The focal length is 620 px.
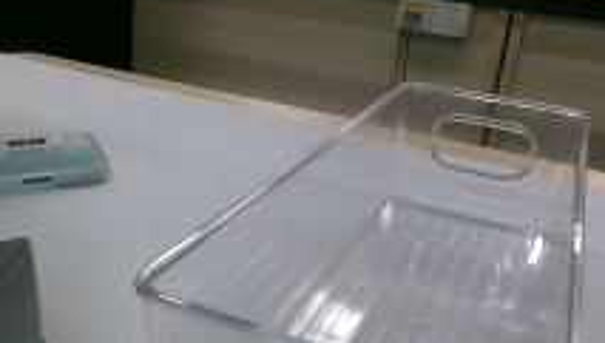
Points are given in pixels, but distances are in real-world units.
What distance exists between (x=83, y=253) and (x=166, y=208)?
64 millimetres

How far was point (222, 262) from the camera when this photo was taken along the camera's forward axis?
0.608 ft

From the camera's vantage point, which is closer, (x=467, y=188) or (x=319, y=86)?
(x=467, y=188)

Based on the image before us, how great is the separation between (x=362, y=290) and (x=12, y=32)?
1227mm

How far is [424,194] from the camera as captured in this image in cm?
37.3

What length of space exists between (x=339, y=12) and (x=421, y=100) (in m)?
1.28

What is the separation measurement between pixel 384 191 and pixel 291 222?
145 millimetres

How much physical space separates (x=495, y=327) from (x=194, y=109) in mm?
331

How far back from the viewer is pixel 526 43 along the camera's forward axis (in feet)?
4.83

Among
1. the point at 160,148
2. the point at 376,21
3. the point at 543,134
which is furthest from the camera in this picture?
the point at 376,21

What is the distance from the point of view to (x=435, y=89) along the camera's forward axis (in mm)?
357

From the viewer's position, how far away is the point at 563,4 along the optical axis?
1088 millimetres

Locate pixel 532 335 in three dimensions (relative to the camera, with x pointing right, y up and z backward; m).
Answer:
(0.099, -0.071, -0.264)

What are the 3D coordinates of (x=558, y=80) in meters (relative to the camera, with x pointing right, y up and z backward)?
(0.593, 0.209, -1.471)

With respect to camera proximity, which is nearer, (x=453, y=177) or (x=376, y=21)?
(x=453, y=177)

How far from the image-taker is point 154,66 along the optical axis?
6.087 feet

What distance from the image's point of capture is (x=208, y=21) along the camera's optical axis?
68.49 inches

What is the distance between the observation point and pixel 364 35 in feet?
5.19

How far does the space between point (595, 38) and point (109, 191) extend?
4.383 ft

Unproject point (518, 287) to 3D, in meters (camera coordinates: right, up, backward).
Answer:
(0.105, -0.057, -0.301)

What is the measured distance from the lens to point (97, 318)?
0.823 feet

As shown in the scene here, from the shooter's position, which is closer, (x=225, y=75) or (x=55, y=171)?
(x=55, y=171)

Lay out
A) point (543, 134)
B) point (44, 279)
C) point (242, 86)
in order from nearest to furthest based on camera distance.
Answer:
point (44, 279), point (543, 134), point (242, 86)
